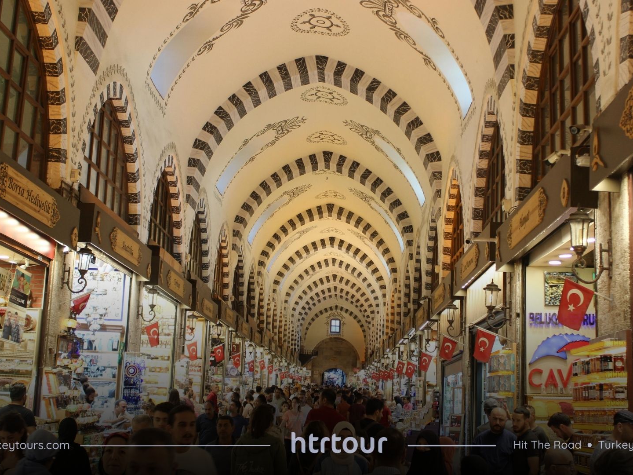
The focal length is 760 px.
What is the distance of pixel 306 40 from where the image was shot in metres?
12.2

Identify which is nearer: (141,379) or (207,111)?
(141,379)

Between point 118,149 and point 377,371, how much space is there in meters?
22.1

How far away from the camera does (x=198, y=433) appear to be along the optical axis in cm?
656

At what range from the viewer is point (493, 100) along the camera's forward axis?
859 centimetres

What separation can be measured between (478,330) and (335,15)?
5363 mm

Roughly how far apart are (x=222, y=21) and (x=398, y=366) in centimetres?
1323

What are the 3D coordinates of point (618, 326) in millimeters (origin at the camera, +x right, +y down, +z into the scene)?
(1868, 550, 4655)

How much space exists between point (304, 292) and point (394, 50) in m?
25.9

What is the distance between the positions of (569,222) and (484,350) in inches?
123

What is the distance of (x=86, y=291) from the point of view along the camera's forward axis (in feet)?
30.6

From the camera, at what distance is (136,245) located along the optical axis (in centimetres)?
932

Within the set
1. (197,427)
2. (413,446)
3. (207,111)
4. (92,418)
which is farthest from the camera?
(207,111)

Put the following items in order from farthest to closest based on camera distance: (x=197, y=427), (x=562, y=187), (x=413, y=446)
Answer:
(x=197, y=427)
(x=562, y=187)
(x=413, y=446)

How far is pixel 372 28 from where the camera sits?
11.2m

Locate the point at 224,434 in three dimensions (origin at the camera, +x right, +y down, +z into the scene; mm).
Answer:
(-550, 1183, 4596)

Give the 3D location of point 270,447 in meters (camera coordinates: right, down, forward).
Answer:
(-0.24, 1.12, 4.06)

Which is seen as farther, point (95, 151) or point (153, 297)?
point (153, 297)

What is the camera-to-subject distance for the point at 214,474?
3001 mm

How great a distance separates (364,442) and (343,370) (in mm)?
45439

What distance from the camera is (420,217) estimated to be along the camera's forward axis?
16302mm

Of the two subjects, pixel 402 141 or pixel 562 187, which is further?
pixel 402 141

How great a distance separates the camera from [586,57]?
5.91 metres
